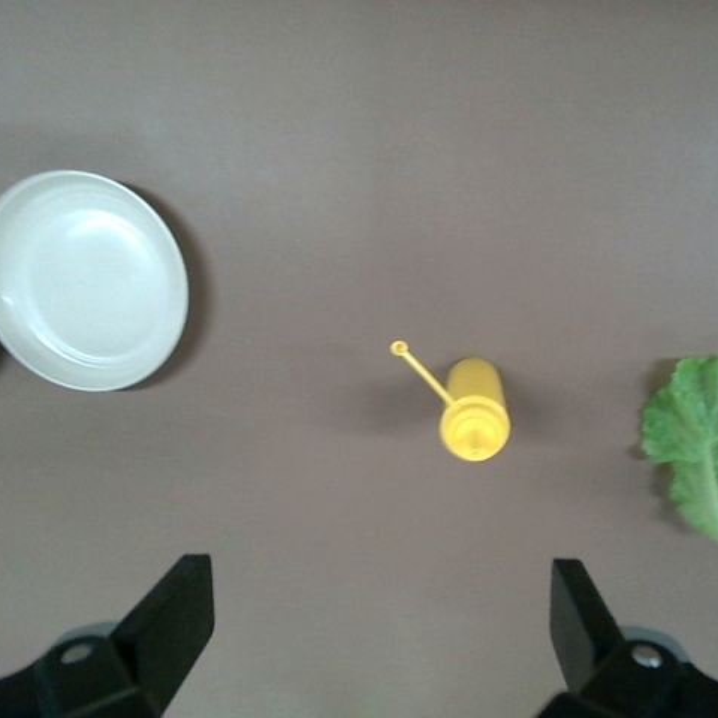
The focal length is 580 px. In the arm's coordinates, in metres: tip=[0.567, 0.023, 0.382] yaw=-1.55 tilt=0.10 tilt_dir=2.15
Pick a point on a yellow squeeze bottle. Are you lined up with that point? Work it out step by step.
Yellow squeeze bottle: pixel (473, 412)
Going straight down, the gripper lands at: (437, 385)
Gap right in the picture ≈ 0.026 m
Gap up in the picture ≈ -0.016 m
Picture right, in the arm's axes = (cos(yaw), sin(yaw)) = (cos(-1.55), sin(-1.55)) = (0.021, -1.000)
Picture up, in the arm's axes = (-sin(yaw), cos(yaw)) = (1.000, 0.021)
Move = gap right × picture right + gap up × picture up = 0.026 × (0.021, -1.000) + (-0.016) × (1.000, 0.021) = (-0.015, -0.026) m
New position = tip + move = (0.567, 0.023) + (-0.015, -0.026) = (0.552, -0.003) m
Length of the move = √((-0.015)² + (-0.026)²) = 0.030 m
Lined up (within 0.02 m)? 0.030 ≥ 0.02, so no
